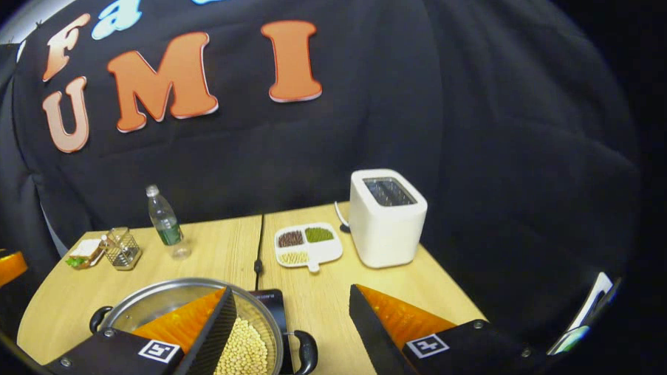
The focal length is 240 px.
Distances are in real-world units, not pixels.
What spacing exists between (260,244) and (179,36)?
66.5 centimetres

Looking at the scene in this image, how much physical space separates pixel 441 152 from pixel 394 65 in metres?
0.403

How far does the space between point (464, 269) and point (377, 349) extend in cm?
88.7

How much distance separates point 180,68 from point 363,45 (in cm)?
50.9

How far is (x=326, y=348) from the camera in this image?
0.949 ft

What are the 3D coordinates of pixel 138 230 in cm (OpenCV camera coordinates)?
(-64.1, 16.9, 58.1)

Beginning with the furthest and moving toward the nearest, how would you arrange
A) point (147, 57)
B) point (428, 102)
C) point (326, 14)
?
point (428, 102)
point (326, 14)
point (147, 57)

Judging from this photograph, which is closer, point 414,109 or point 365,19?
point 365,19

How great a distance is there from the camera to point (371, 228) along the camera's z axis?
1.436ft

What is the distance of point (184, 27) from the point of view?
387mm

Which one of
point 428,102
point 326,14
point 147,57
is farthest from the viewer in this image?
point 428,102

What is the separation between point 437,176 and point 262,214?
2.211 feet

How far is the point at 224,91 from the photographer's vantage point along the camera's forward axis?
53.0cm

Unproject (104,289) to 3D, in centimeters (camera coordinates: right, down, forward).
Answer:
(-55.7, 30.3, 32.9)

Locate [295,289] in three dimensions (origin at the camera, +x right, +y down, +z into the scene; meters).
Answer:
(-0.067, 0.226, 0.418)

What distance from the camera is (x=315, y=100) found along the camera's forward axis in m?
0.621

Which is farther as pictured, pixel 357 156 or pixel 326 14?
pixel 357 156

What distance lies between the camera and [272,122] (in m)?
0.616

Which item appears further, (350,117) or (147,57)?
(350,117)

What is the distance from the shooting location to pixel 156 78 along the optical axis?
419 mm

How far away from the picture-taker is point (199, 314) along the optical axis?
0.090m

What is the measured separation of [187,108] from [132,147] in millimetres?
204

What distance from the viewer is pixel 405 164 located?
79.9 centimetres
